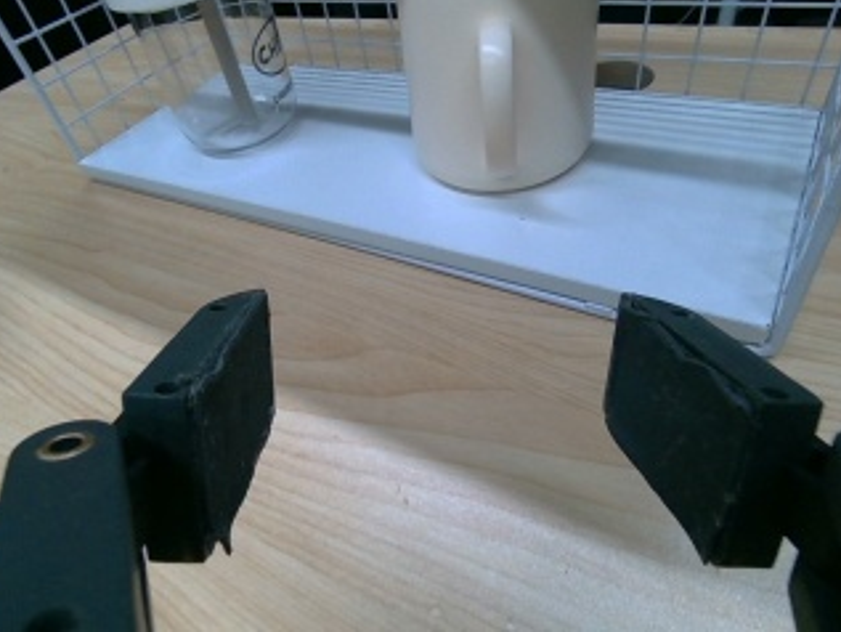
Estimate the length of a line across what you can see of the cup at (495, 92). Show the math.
Physical size ≈ 7.6 cm
Endpoints: (412, 92), (592, 92)
Size in pixels = 592 − 412 = 180 px
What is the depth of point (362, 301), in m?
0.253
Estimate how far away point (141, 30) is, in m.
0.285
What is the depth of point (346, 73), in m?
0.390
